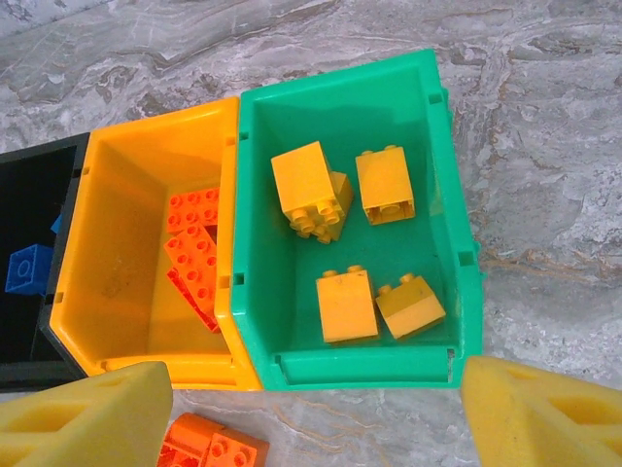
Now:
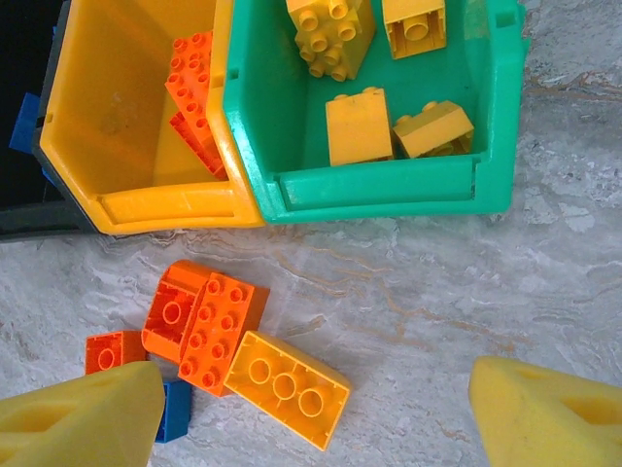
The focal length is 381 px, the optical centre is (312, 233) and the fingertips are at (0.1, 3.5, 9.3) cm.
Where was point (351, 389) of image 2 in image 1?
out of view
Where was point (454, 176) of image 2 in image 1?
[432, 363]
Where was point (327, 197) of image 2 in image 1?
[322, 373]
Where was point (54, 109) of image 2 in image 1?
[64, 288]
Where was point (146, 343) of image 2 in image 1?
out of view
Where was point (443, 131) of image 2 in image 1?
[420, 316]
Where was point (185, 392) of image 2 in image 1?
out of view
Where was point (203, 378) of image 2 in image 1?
out of view
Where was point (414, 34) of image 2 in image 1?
[388, 210]
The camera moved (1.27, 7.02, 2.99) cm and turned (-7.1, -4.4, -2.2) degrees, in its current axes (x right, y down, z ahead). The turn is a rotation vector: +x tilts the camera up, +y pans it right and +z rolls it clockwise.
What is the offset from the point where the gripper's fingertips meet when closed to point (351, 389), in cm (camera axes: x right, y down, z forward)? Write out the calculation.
In image 1: out of view, so can't triangulate
Depth by eye ≈ 18.1 cm
Right of the camera = (x − centre x) × depth / focal length = (351 − 312) × 18.1 / 381 = 1.9 cm
Down from the camera = (y − centre y) × depth / focal length = (389 − 233) × 18.1 / 381 = 7.4 cm
From the fingertips = (right, down, depth) − fingertips = (1.9, 7.4, 18.1) − (0.1, 3.5, 9.3) = (1.8, 3.9, 8.8) cm
Between the fingers? no
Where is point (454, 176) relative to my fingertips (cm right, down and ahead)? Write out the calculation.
In image 1: (432, 363)
Lens distortion: small
With the camera's turn undone = (432, 363) rotated by (7.1, 4.4, 2.2) degrees = (456, 320)
Parallax in y = 320 − 176 = 144 px
Pixels from centre = 320 − 233 = 87 px
Depth = (focal length × move down − pixels from centre × move ahead) / parallax = (381 × 7.02 − 87 × 2.99) / 144 = (2674.62 − 260.13) / 144 = 2414.49 / 144 = 16.8 cm
Right of the camera = (x − centre x) × depth / focal length = (454 − 312) × 16.8 / 381 = 6.3 cm
Down from the camera = (y − centre y) × depth / focal length = (176 − 233) × 16.8 / 381 = -2.5 cm
From the fingertips = (right, down, depth) − fingertips = (6.3, -2.5, 16.8) − (0.1, 3.5, 9.3) = (6.2, -6.0, 7.5) cm
Between the fingers? no
